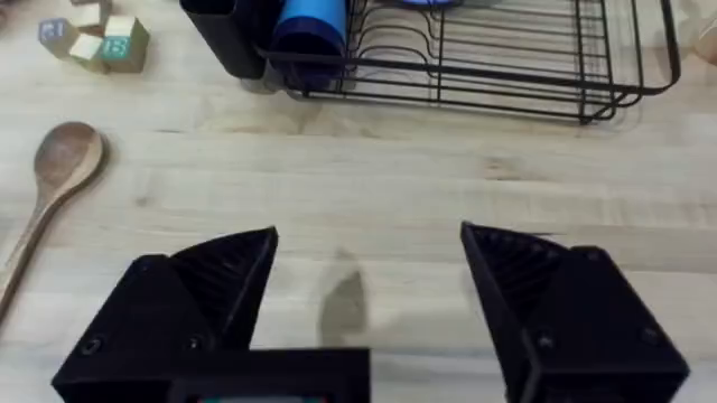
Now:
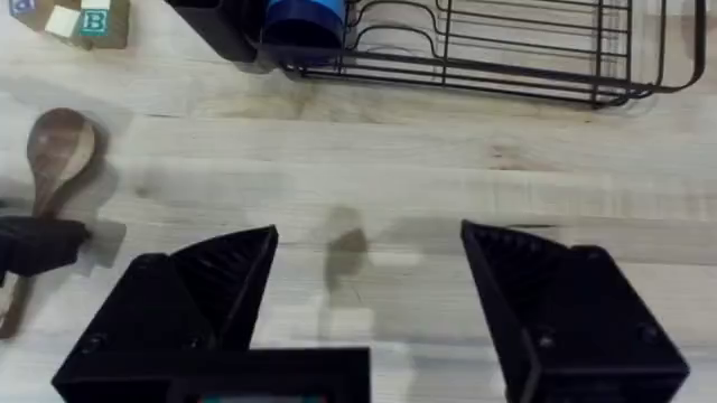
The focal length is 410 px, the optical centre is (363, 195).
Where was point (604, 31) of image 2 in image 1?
[585, 56]
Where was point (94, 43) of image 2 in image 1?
[112, 67]
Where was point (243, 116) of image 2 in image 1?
[247, 132]
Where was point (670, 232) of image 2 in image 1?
[671, 239]
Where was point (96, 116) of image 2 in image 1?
[106, 131]
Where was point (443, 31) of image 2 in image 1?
[436, 55]
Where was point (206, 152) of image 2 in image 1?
[210, 164]
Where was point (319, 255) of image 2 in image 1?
[318, 264]
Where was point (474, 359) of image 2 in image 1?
[481, 373]
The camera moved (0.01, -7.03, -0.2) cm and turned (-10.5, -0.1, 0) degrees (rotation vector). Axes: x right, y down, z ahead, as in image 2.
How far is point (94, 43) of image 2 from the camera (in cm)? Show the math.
Same point in image 1: (112, 67)
Lens distortion: small
Without the rotation = (112, 67) rotated by (10.5, 0.1, 0) degrees = (93, -21)
Parallax in y = -21 − 43 = -64 px
Pixels from centre = -21 − 195 = -216 px
Depth = (focal length × move down − pixels from centre × move ahead) ÷ parallax = (410 × (-7.03) − (-216) × (-0.2)) ÷ (-64) = (-2882.3 − 43.2) ÷ (-64) = -2925.5 ÷ (-64) = 45.7 cm
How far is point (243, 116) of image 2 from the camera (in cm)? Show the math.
Same point in image 1: (247, 132)
Lens distortion: small
Without the rotation = (247, 132) rotated by (10.5, 0.1, 0) degrees = (242, 52)
Parallax in y = 52 − 116 = -64 px
Pixels from centre = 52 − 195 = -143 px
Depth = (focal length × move down − pixels from centre × move ahead) ÷ parallax = (410 × (-7.03) − (-143) × (-0.2)) ÷ (-64) = (-2882.3 − 28.6) ÷ (-64) = -2910.9 ÷ (-64) = 45.5 cm
